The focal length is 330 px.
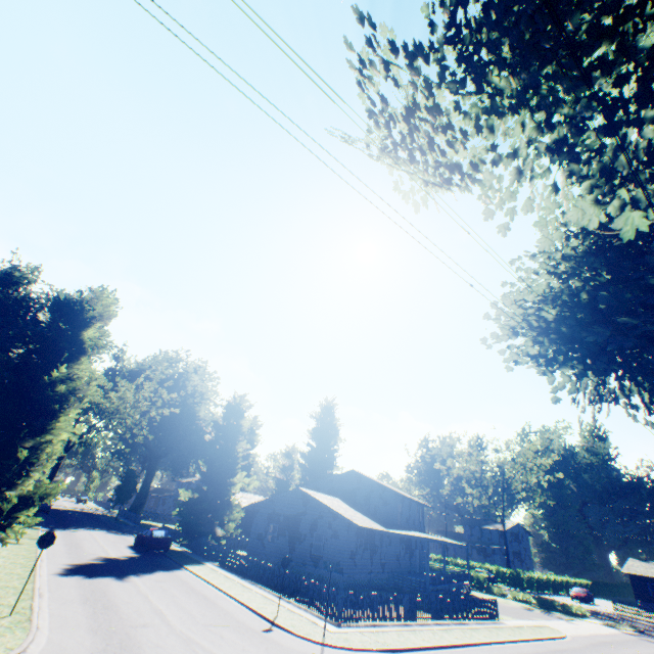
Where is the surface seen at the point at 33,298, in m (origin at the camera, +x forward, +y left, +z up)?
(41.03, 36.86, 3.53)

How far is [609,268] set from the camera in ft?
33.7

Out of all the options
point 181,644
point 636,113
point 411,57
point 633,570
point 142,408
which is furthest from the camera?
point 633,570

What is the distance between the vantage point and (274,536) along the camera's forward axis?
3303cm

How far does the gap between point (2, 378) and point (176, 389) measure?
44870 millimetres

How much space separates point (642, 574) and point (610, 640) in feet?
138

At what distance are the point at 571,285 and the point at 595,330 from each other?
10.4ft

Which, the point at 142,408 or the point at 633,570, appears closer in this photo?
the point at 142,408

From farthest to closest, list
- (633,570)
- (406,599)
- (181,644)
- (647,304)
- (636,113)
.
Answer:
(633,570) > (406,599) > (181,644) > (647,304) > (636,113)

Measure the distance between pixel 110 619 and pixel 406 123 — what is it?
60.1 ft

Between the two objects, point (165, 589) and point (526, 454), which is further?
point (526, 454)

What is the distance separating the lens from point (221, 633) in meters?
12.4

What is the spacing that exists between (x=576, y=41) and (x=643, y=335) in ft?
20.8

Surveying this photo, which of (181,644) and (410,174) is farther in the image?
(181,644)

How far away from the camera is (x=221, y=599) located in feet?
55.9

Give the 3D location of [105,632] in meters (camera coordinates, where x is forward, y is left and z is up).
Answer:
(10.84, 7.34, -10.12)

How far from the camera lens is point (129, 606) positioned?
13633 mm

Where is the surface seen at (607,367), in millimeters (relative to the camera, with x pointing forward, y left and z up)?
(7953, -6822, -982)

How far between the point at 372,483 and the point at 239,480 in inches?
583

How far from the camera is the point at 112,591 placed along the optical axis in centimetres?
1534

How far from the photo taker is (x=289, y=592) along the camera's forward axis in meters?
19.4

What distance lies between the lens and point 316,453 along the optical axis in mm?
58469

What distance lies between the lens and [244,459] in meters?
59.9
